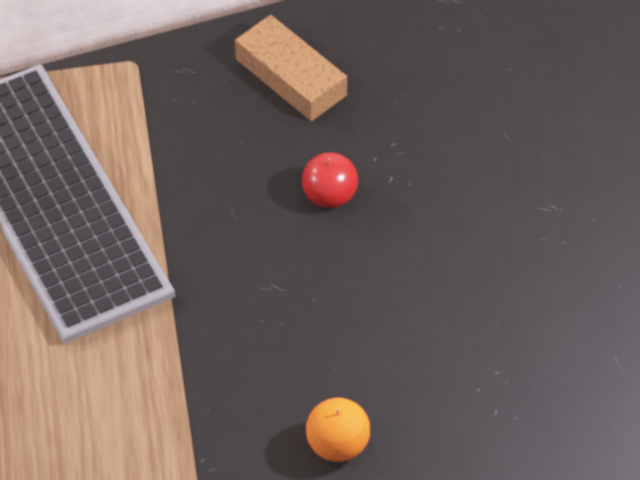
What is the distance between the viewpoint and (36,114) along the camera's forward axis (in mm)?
2730

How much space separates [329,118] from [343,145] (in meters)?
0.042

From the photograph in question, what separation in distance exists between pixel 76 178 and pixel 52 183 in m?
0.027

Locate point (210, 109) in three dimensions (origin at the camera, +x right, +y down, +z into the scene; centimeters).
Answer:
(-12.4, -14.8, 275.5)

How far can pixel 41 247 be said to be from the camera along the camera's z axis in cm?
262.6

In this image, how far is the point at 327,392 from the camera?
8.299ft

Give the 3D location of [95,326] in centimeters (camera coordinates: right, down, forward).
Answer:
(-23.7, 9.1, 256.9)

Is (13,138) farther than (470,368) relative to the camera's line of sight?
Yes

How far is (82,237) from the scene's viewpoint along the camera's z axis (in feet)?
8.625

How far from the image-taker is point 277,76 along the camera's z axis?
274.0 cm

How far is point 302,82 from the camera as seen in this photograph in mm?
2730

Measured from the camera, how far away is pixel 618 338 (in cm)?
256.3

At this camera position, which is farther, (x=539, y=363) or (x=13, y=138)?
(x=13, y=138)

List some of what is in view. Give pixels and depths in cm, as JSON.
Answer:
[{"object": "keyboard", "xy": [68, 215], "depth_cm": 264.7}]

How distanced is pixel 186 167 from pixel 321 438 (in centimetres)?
41.3

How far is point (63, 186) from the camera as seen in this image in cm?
267.0

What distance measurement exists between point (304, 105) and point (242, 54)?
0.341ft
